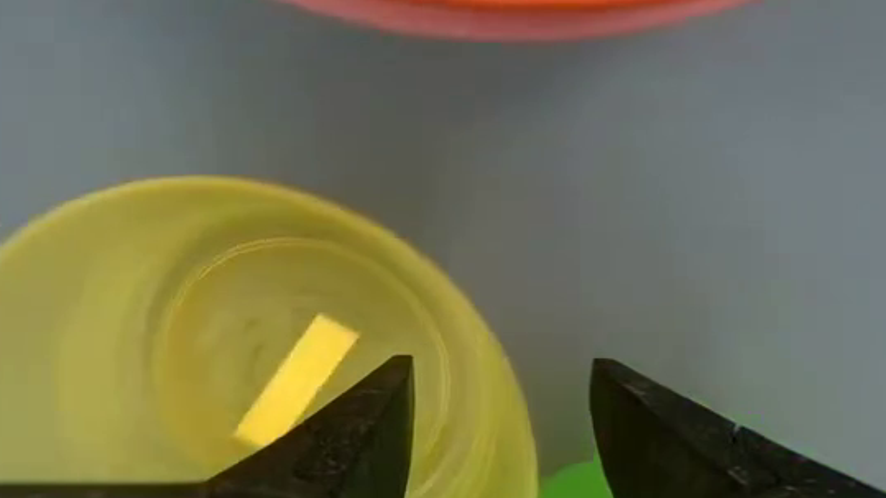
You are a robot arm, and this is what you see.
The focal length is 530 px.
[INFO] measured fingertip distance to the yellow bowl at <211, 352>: 83 millimetres.
